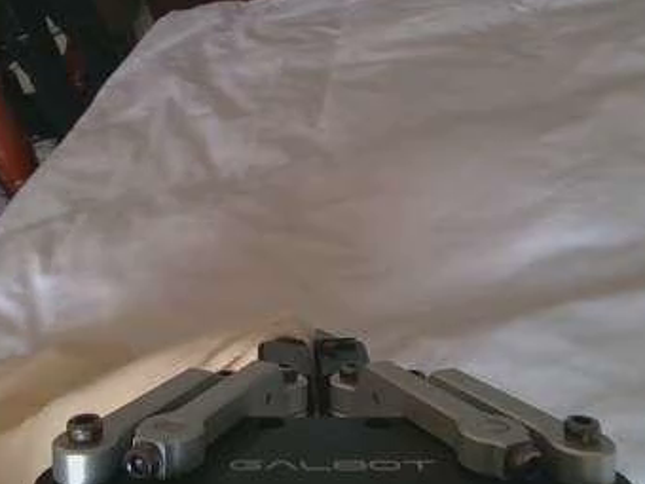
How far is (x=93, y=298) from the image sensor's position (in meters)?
0.748

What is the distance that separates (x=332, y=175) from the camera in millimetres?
803

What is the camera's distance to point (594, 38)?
0.867m

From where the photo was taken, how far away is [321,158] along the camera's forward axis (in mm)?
847

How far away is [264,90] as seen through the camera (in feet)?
3.591

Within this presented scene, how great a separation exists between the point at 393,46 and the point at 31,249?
0.582 meters

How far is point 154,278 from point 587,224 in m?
0.402

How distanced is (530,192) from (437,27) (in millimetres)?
515

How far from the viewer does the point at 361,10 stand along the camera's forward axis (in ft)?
4.152

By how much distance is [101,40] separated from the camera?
2.235 meters

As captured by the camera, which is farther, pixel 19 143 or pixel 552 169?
pixel 19 143

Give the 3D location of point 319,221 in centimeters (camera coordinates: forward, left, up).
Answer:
(74.1, 0.3, 2.2)

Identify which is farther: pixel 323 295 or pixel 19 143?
pixel 19 143

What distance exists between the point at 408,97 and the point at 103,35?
5.319ft

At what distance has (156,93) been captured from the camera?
126.4 cm

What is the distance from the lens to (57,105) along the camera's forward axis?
2.430 m

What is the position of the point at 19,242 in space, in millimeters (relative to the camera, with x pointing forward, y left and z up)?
(895, 373, 0)

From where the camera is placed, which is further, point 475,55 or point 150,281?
point 475,55

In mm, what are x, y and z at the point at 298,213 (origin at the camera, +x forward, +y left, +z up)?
(760, 25, 30)

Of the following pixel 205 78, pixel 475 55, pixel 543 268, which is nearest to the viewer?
pixel 543 268

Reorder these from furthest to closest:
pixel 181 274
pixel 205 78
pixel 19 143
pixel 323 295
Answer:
pixel 19 143
pixel 205 78
pixel 181 274
pixel 323 295

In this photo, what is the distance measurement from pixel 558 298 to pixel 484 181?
18.0 centimetres

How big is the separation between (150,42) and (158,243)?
912 millimetres
